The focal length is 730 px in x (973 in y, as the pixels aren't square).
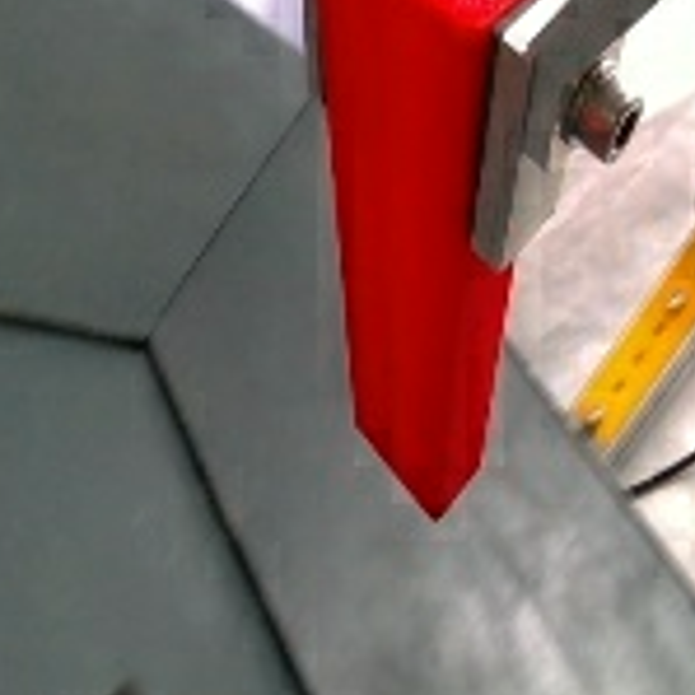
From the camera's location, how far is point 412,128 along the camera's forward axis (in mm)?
133

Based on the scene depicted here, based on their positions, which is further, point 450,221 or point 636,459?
point 636,459

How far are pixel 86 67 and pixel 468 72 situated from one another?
0.40 metres

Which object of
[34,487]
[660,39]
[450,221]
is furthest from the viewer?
[660,39]

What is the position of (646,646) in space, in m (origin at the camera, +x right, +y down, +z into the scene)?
(0.161, 0.121, 0.394)

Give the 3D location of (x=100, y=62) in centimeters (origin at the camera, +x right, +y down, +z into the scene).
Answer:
(-15.6, -13.6, 46.1)

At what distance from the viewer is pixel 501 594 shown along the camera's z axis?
0.41 m

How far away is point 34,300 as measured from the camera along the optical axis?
0.43m

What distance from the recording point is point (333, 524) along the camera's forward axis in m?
0.43

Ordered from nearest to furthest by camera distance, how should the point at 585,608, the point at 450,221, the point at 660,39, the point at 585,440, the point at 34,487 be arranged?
the point at 450,221
the point at 34,487
the point at 585,608
the point at 585,440
the point at 660,39

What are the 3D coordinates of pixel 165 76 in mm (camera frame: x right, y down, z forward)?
(-125, -140, 499)

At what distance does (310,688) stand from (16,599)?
148 millimetres

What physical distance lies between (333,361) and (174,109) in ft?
0.57

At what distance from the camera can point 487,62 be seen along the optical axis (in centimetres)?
11.0

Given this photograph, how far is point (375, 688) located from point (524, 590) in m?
0.09

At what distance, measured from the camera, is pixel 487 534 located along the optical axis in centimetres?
42.5

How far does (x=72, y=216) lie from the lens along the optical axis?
0.45 meters

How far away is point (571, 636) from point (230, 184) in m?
0.33

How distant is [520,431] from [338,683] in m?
0.16

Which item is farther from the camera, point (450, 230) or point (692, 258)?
point (692, 258)

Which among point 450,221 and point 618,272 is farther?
point 618,272

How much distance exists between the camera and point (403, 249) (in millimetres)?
159

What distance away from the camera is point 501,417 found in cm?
46.1
